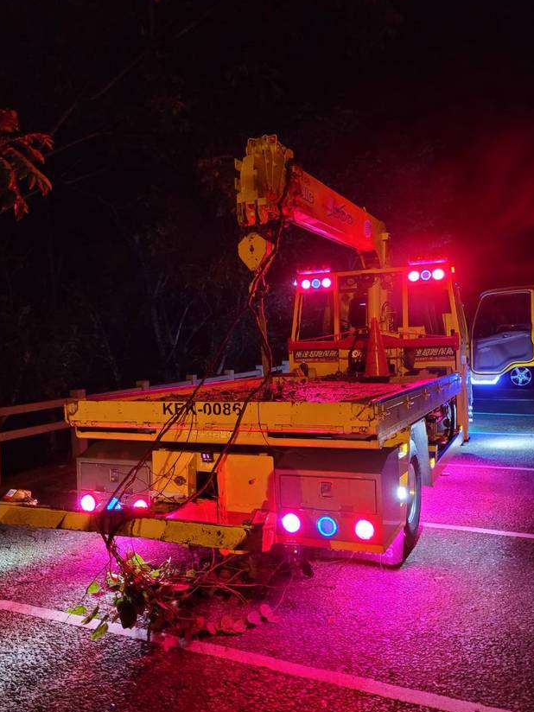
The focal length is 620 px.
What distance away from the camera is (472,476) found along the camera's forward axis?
341 inches

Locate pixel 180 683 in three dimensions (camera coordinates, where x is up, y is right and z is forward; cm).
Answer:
(-184, -49, 346)

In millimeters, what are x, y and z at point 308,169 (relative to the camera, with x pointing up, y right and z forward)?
(4141, 913, 13934)

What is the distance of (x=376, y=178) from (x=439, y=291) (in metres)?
7.04

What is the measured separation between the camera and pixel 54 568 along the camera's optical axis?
17.6ft

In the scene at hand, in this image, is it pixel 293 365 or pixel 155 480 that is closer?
pixel 155 480

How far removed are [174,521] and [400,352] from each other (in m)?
4.97

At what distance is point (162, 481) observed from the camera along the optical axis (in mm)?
5068

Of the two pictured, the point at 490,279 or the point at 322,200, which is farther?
the point at 490,279

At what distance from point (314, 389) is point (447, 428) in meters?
3.21

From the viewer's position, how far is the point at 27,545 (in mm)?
6081

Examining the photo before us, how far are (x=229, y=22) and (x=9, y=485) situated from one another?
838 centimetres

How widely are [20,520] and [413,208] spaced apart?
13.5 m

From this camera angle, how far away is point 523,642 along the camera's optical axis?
3.86 metres

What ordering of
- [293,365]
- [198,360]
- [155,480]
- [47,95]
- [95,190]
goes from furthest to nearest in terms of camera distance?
[198,360] → [95,190] → [47,95] → [293,365] → [155,480]

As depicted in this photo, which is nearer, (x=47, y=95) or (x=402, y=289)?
(x=402, y=289)

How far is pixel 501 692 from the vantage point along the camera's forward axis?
3.31 metres

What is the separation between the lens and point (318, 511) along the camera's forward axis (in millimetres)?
4373

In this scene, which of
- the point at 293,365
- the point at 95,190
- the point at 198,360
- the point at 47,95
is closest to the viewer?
the point at 293,365

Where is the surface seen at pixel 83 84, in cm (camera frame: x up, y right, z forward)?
(476, -321, 1097)

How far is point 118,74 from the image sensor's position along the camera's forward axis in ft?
35.2

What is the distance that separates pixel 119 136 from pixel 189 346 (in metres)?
9.68

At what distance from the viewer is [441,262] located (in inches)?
338
